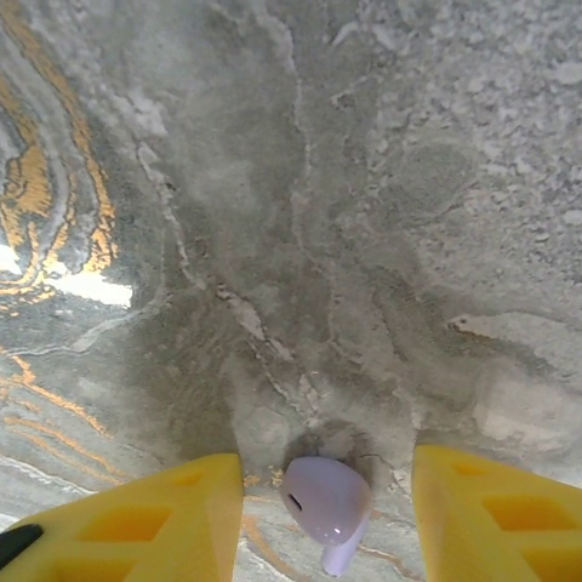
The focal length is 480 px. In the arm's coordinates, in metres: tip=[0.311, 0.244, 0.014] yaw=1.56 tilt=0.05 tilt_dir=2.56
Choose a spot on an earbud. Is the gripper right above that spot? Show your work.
Earbud: pixel (327, 497)
Going straight down, the gripper lands at: (326, 470)
Gap right in the picture ≈ 0.000 m
Gap up in the picture ≈ 0.002 m
Picture right, in the arm's axes = (cos(yaw), sin(yaw)) = (cos(1.56), sin(1.56)) = (0.011, 1.000)
Picture up, in the arm's axes = (-sin(yaw), cos(yaw)) = (-1.000, 0.011)
Move = gap right × picture right + gap up × picture up = 0.000 × (0.011, 1.000) + 0.002 × (-1.000, 0.011) = (-0.002, 0.000) m
Goal = tip + move = (0.311, 0.244) + (-0.002, 0.000) = (0.309, 0.244) m
Length of the move = √((-0.002)² + 0.000²) = 0.002 m
Lined up (within 0.02 m)? 0.002 < 0.02, so yes
